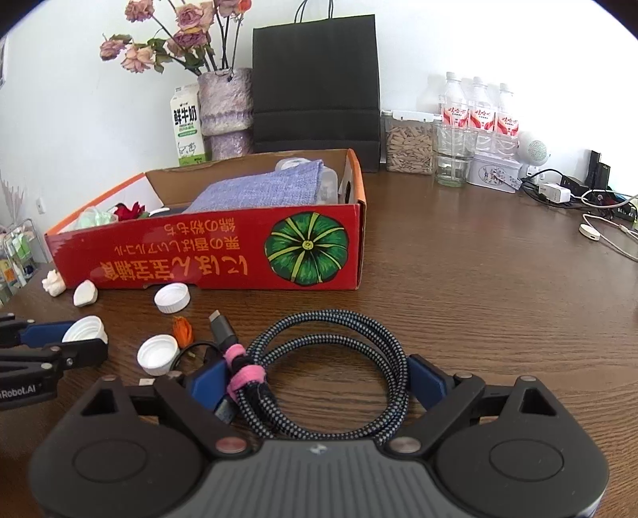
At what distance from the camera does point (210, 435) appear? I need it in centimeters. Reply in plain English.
From the lens, point (210, 435) is about 5.8 cm away.
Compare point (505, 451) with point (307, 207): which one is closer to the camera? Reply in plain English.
In the depth comparison of point (505, 451) and point (307, 207), the closer one is point (505, 451).
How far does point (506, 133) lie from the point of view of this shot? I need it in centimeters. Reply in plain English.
The z-distance from the camera to point (506, 133) is 47.1 cm.
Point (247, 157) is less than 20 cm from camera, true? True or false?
False
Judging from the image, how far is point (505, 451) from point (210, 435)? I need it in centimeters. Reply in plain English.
The vector from point (505, 451) to point (210, 435) has a length of 6.5 cm.
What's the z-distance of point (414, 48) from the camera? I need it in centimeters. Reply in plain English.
Point (414, 48) is at a depth of 45.5 cm.
